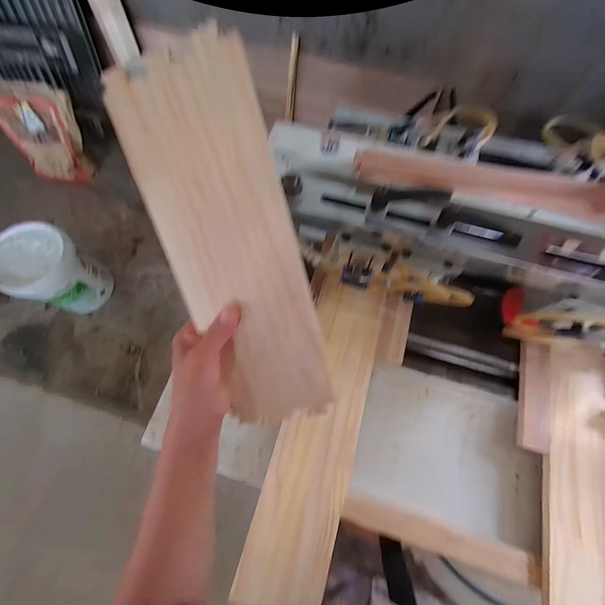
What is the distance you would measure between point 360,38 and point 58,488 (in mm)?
2379

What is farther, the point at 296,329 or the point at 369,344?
the point at 369,344

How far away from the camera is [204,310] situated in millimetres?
280

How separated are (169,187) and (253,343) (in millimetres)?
161

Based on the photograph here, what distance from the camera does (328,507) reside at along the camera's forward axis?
41.2 centimetres

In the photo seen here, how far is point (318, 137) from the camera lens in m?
0.426

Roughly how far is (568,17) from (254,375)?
5.365 ft

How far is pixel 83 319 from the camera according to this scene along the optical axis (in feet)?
4.115

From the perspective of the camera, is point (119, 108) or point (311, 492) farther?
point (311, 492)

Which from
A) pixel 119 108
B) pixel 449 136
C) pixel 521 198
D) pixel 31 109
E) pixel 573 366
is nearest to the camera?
pixel 119 108

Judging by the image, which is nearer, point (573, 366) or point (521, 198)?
point (521, 198)

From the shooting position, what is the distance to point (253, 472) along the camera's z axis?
45.8cm

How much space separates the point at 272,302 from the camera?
0.269 meters

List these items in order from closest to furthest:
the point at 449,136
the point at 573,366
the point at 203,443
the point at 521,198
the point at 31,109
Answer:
the point at 203,443 < the point at 521,198 < the point at 573,366 < the point at 449,136 < the point at 31,109

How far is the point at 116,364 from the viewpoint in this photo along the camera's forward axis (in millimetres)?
1189

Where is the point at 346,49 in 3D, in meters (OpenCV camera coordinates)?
(0.202, -1.154, 1.290)

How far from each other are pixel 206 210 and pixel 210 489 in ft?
0.921

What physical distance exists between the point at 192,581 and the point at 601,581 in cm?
53.0

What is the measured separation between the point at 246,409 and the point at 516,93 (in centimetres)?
173.0

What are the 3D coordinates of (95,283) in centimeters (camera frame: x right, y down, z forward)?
(-90.3, -8.2, 123.1)

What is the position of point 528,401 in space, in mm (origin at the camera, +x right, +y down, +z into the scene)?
(369, 162, 463)

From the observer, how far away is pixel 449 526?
1.392 ft

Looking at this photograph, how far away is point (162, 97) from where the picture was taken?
0.224 meters
